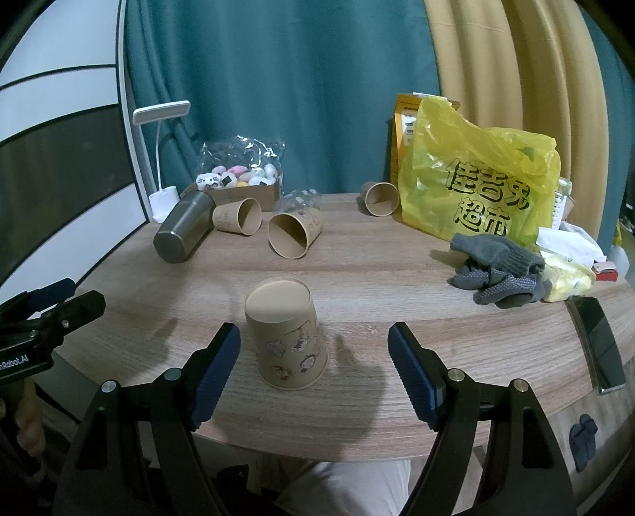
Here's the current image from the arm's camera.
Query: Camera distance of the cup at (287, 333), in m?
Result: 0.168 m
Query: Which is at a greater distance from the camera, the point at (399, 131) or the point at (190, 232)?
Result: The point at (399, 131)
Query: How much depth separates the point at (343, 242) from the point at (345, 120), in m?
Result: 0.104 m
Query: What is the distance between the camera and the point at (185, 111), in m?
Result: 0.471 m
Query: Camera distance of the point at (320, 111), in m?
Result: 0.530 m
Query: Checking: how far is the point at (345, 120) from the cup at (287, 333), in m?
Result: 0.526 m
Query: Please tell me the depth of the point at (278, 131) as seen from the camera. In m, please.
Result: 0.571 m
